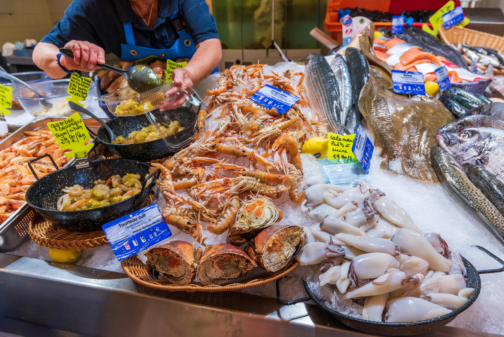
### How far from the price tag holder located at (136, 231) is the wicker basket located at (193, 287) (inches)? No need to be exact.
roughly 6 in

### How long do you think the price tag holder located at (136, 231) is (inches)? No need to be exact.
roughly 4 in

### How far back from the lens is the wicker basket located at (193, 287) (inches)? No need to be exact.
roughly 19 in

